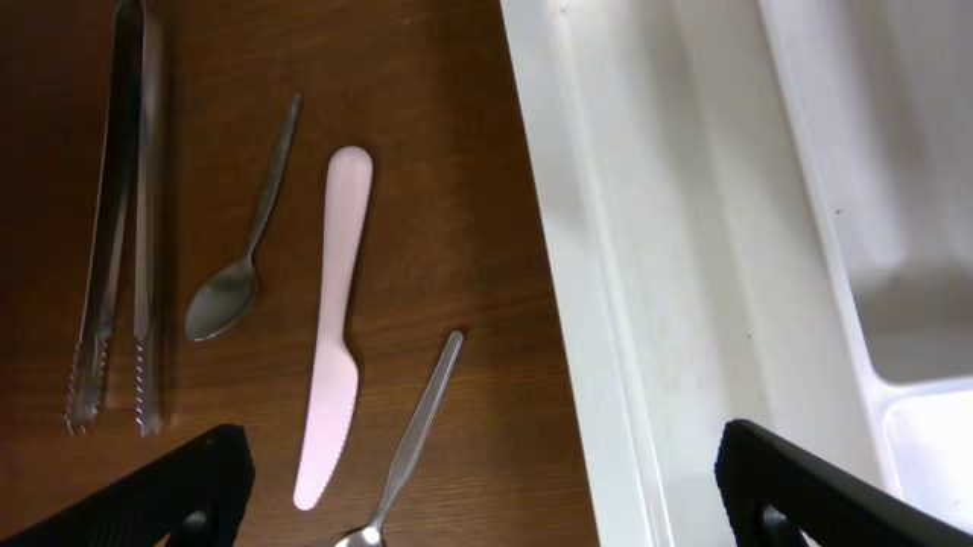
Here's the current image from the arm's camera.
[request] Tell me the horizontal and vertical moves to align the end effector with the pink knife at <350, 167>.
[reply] 0.069 m left, 0.012 m up
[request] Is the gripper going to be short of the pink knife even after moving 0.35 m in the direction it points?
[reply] nope
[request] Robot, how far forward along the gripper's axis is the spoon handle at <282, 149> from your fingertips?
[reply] approx. 0.190 m
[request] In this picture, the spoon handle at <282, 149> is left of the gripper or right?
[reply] left
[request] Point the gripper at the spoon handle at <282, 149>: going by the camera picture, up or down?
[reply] up
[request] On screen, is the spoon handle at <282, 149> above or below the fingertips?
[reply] above
